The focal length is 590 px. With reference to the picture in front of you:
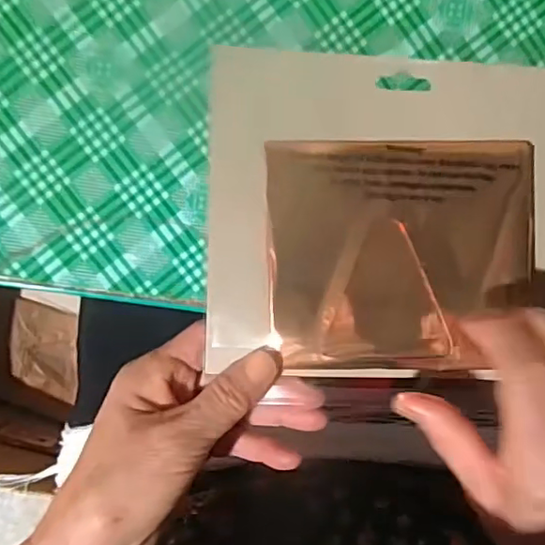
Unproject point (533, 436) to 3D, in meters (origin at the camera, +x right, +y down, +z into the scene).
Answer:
(0.107, 0.067, 0.226)

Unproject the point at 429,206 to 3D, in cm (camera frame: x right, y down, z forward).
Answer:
(8.0, -3.2, 29.3)

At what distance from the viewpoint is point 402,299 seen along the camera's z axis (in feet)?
0.968

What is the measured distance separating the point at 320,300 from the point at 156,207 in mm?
96

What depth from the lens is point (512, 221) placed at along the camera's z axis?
29.1 centimetres

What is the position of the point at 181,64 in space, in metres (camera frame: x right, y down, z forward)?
(-0.043, -0.103, 0.312)

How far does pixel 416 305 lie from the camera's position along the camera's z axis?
29.4 cm

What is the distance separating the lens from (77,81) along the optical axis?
31.3 centimetres

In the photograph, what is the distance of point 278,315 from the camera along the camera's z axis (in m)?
0.301

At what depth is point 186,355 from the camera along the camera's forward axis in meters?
0.304

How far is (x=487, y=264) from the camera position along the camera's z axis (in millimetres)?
290

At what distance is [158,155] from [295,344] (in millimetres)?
118

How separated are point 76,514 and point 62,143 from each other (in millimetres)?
177

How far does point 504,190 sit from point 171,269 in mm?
174

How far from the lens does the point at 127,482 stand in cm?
26.6

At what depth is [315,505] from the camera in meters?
0.321

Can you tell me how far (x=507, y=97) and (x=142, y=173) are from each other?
0.635 ft

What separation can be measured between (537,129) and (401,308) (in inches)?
4.70
